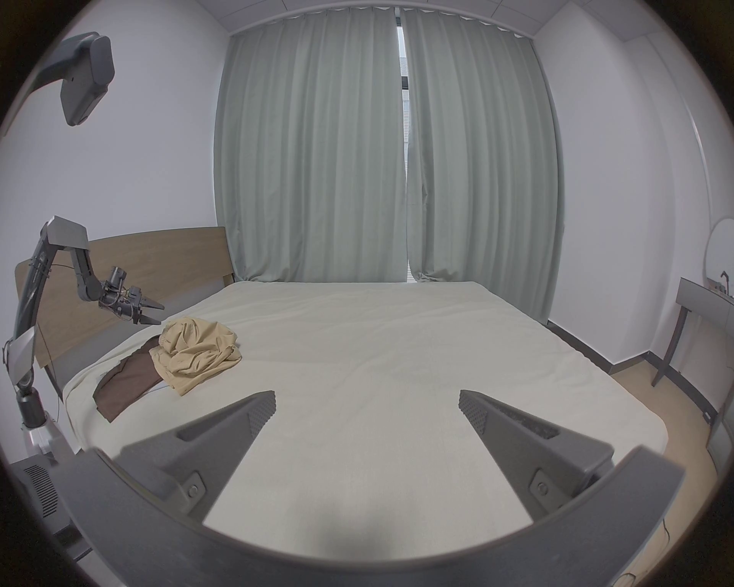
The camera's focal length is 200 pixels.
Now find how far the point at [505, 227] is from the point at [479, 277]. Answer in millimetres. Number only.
440
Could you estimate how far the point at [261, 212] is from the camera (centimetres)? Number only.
133.9
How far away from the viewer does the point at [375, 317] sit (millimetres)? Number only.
869
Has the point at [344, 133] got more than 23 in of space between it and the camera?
Yes
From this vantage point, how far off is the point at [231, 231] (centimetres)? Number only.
136.8
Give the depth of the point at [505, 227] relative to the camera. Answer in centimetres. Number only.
125.2
